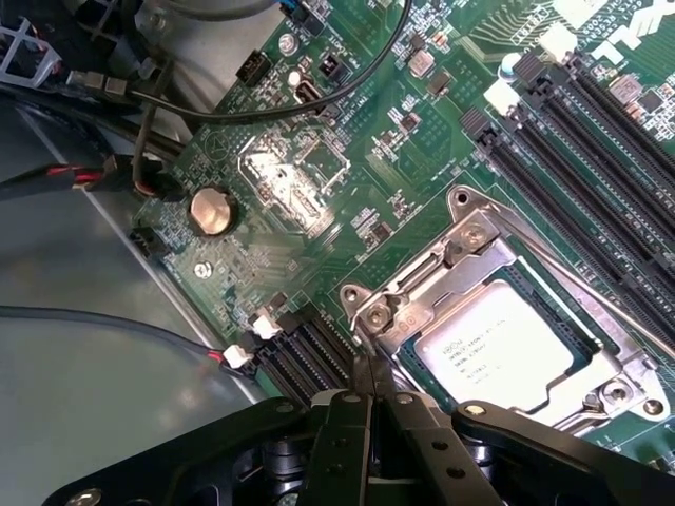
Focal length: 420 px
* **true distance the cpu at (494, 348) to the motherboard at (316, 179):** 91 mm
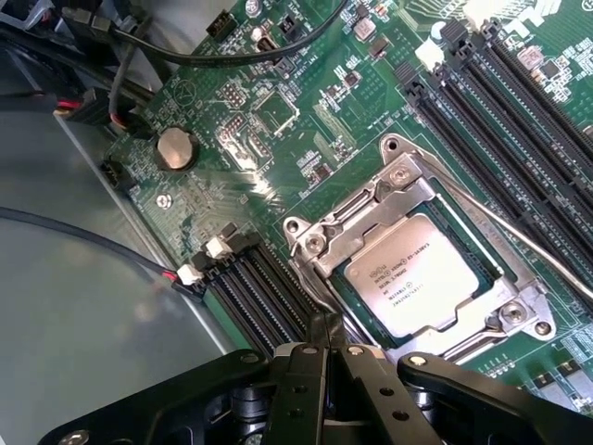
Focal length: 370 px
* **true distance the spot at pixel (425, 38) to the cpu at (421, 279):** 97 mm
